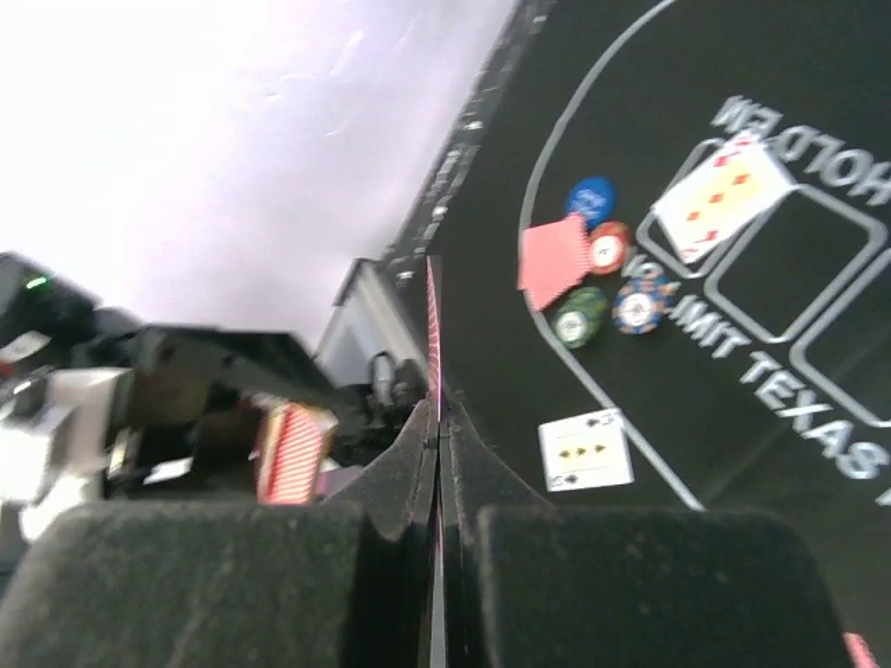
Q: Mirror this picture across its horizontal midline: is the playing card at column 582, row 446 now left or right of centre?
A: right
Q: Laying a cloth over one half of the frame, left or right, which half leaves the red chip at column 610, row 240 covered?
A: right
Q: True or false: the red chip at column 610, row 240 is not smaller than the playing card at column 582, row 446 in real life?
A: false
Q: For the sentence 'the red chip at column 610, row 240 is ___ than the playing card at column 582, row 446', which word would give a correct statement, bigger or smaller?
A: smaller
